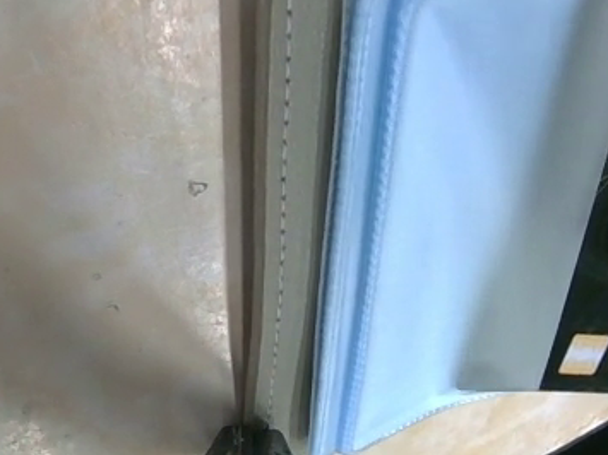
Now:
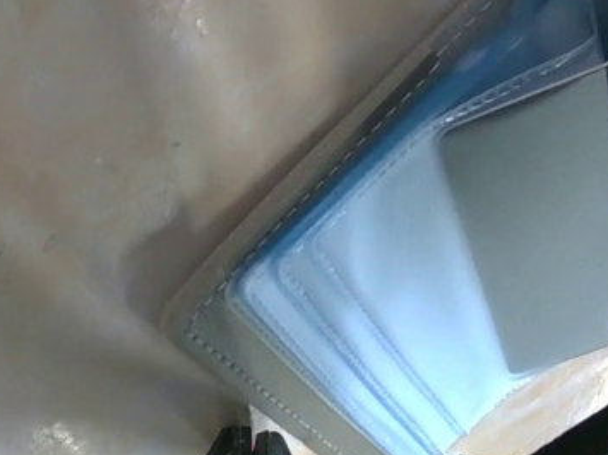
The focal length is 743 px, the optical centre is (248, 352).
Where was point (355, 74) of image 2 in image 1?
out of view
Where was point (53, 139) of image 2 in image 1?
out of view
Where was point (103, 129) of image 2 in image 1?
out of view
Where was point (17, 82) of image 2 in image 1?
out of view
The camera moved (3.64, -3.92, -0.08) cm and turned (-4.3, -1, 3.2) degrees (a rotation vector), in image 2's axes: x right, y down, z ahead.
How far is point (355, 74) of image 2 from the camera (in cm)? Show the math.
In image 1: out of view, so can't triangulate
Depth by eye ≈ 10.9 cm
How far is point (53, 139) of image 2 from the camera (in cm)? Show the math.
In image 1: out of view, so can't triangulate
Depth by eye ≈ 9.2 cm
